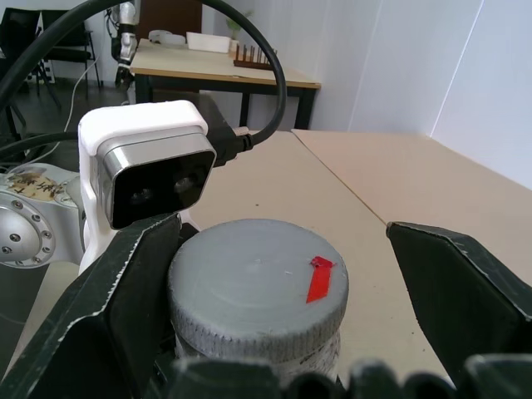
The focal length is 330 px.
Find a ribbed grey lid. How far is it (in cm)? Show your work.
Location: (258, 287)
Edge pixels: (169, 290), (347, 290)
Size in pixels = 347 − 169 = 178 px
Physical size ≈ 4.3 cm
Depth = focal length × physical size ÷ size in pixels = 330 × 4.3 ÷ 178 = 8.0 cm
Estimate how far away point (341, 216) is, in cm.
45.0
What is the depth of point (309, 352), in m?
0.072
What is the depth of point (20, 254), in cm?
20.1
